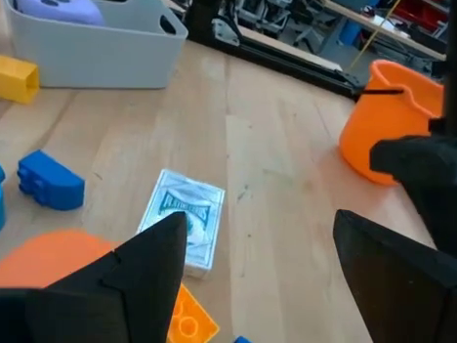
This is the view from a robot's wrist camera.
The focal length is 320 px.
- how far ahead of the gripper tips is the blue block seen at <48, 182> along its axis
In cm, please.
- 12.2cm
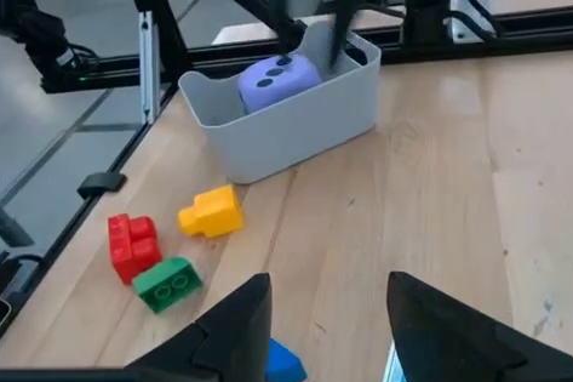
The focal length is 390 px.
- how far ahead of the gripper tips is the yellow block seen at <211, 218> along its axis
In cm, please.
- 24.3cm
